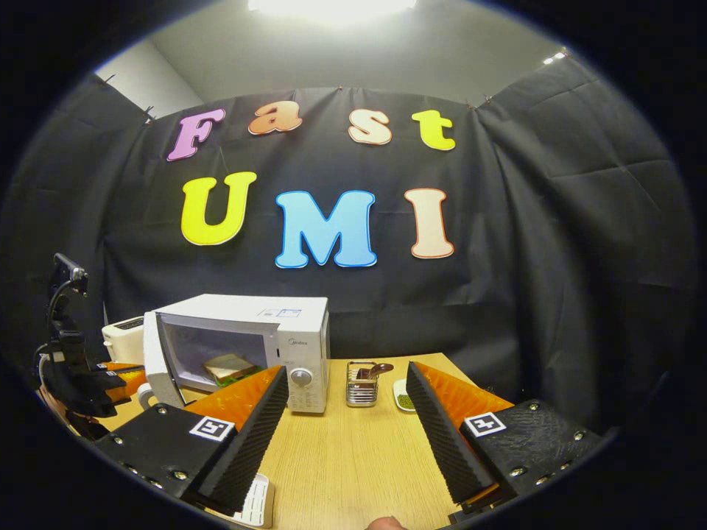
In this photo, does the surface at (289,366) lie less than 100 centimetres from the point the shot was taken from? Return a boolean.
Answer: True
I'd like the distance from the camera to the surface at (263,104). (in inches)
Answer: Roughly 31.3 inches
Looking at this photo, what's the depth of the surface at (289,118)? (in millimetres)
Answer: Roughly 799 millimetres
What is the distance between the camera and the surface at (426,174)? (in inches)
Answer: Roughly 32.7 inches
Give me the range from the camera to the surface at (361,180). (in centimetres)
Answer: Roughly 81.2 centimetres
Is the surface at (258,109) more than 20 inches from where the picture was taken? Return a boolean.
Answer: True
